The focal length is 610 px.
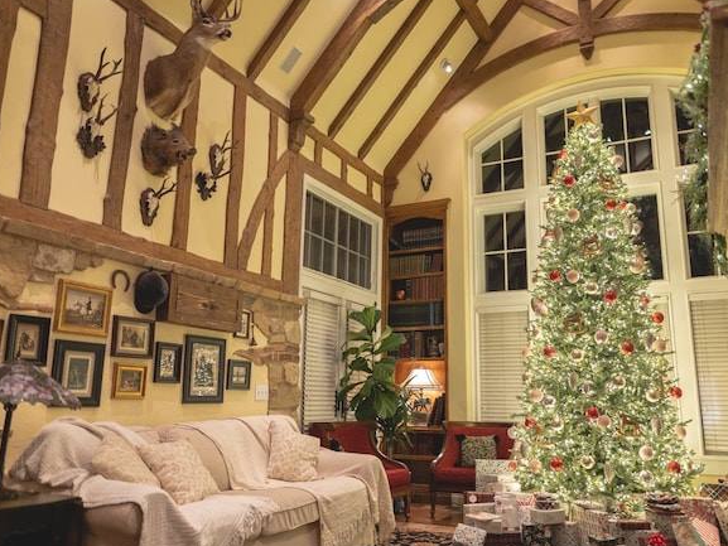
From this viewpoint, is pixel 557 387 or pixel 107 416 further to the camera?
pixel 557 387

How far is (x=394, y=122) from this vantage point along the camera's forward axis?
770 centimetres

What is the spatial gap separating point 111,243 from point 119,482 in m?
1.70

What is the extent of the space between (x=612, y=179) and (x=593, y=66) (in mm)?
2344

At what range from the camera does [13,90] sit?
11.8 ft

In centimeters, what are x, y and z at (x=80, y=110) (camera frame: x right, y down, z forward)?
(-183, -105, 399)

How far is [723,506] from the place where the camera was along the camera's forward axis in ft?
15.3

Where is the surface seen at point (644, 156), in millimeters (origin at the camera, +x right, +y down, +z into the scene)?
(3202, -1326, 6946)

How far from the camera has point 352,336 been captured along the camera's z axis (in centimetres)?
676

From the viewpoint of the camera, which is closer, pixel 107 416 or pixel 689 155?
pixel 689 155

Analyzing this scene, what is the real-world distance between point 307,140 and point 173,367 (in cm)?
298

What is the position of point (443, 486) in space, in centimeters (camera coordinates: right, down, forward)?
(78, 209, 599)

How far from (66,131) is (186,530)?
2.54m

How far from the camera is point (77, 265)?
3.84 metres

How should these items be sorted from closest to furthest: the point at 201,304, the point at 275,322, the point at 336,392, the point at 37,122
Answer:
the point at 37,122, the point at 201,304, the point at 275,322, the point at 336,392

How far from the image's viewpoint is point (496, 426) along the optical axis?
6348 mm

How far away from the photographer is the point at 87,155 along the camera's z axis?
13.2 ft

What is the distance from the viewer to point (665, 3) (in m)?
6.86

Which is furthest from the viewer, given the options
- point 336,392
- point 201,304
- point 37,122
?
point 336,392

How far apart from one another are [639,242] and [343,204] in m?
3.34

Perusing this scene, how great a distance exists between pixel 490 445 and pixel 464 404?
90 cm

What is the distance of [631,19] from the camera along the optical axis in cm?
701

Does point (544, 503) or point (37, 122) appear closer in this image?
point (37, 122)
